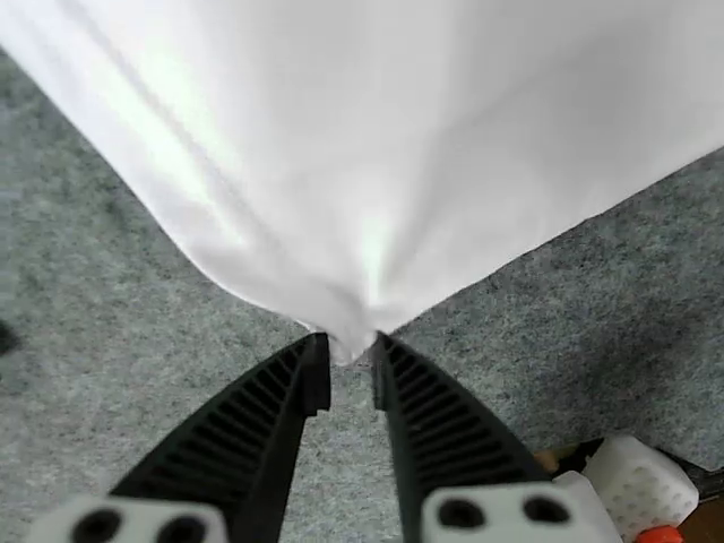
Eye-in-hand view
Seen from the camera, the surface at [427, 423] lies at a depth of 9.5 cm.
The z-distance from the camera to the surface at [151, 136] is 12.8 cm.
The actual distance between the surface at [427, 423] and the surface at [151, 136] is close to 9.4 cm.
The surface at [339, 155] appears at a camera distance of 13.6 cm.
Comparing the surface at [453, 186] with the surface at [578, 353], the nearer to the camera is the surface at [453, 186].
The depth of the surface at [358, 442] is 20.2 cm.
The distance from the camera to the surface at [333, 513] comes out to 22.5 cm.
